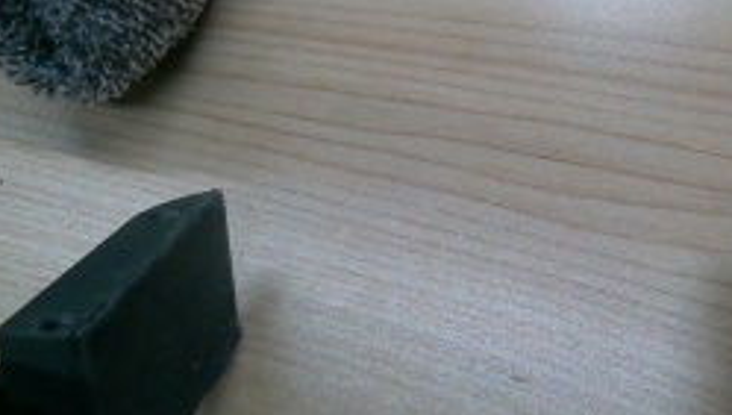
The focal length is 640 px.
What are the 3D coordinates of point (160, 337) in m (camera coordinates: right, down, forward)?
(-0.022, 0.014, 0.073)

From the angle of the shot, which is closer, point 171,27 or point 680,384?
point 680,384

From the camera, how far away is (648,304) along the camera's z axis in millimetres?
98

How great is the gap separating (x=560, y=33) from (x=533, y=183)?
3.5cm

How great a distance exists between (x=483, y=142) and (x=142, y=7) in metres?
0.061

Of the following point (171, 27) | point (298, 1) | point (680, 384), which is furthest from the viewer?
point (298, 1)

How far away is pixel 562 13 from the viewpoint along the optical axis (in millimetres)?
126

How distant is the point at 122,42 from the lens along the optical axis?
0.348 ft

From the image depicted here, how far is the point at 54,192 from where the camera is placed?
0.120m

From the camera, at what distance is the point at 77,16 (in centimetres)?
10.1

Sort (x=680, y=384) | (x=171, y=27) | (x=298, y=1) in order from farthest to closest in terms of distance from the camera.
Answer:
1. (x=298, y=1)
2. (x=171, y=27)
3. (x=680, y=384)

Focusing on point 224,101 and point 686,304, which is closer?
point 686,304

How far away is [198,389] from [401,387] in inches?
1.22

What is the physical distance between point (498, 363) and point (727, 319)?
37mm

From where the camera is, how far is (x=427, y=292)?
104mm

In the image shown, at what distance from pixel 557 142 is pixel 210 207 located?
2.47 inches

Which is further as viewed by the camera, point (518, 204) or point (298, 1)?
point (298, 1)

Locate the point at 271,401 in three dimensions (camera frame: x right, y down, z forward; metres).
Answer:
(-0.014, 0.029, 0.099)

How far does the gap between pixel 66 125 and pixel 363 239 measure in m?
0.061

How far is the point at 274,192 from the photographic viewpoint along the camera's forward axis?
0.115m

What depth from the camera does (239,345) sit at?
0.341 ft

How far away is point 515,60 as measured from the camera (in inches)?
4.82

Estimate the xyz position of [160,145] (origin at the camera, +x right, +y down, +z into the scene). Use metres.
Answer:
(-0.037, -0.011, 0.122)
